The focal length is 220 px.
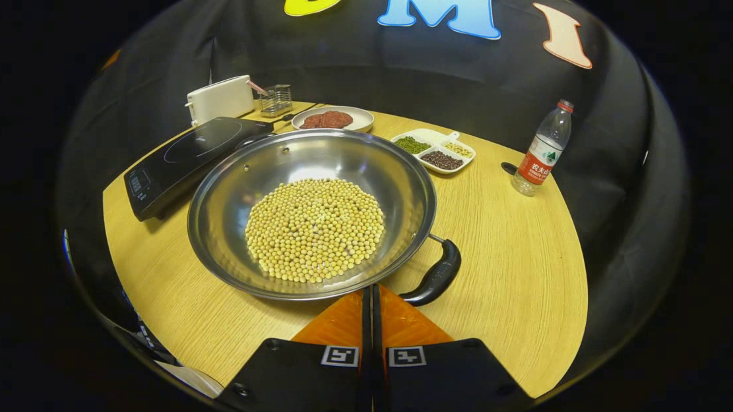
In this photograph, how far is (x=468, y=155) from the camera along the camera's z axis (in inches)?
16.16

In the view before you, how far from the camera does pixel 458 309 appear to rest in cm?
18.3

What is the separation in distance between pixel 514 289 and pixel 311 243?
9.85 inches

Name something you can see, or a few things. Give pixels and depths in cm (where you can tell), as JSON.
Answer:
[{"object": "round wooden table", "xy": [510, 275], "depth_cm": 20.9}, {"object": "white toaster", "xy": [218, 98], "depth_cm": 44.1}, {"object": "divided dish", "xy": [435, 150], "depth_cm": 42.0}, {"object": "induction cooktop", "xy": [179, 155]}, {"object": "pot", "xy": [232, 221], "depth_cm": 21.9}, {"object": "water bottle", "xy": [542, 148]}]

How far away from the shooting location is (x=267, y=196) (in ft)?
0.877

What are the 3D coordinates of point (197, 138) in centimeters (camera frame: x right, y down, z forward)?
(-37.6, -16.5, 33.5)

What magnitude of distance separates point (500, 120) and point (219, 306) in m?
0.739

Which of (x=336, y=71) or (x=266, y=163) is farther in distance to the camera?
(x=336, y=71)

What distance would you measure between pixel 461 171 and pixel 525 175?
0.133 metres

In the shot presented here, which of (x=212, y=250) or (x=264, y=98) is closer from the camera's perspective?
(x=212, y=250)

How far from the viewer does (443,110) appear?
1.749 ft

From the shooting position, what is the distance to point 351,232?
0.782ft

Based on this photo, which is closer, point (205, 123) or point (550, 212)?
point (550, 212)

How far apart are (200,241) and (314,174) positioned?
0.623ft

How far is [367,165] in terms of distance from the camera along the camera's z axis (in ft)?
0.941

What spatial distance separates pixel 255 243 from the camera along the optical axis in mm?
216

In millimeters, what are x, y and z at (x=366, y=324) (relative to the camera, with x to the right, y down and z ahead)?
(-1, 70, 95)

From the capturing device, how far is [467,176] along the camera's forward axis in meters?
0.370
